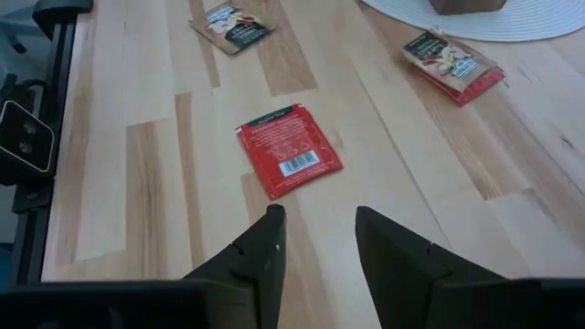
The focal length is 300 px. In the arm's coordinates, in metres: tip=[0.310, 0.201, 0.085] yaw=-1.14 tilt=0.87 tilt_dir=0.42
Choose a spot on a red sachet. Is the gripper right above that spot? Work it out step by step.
Red sachet: at (288, 151)
Spot straight below the gripper: (306, 268)
Gap right in the image ~ -0.013 m
Gap up in the image ~ 0.091 m
Image right, in the arm's axes = (cos(yaw), sin(yaw)) = (cos(-1.14), sin(-1.14)) = (0.418, -0.909)
Image up, in the arm's axes = (-sin(yaw), cos(yaw)) = (0.909, 0.418)
Move = gap right * image right + gap up * image up = -0.013 * (0.418, -0.909) + 0.091 * (0.909, 0.418) = (0.077, 0.050) m
New position = tip + move = (0.310, 0.201) + (0.077, 0.050) = (0.387, 0.251) m
Distance to move = sqrt(0.077**2 + 0.050**2) = 0.092 m
Lined up (within 0.02 m)? 0.092 >= 0.02, so no
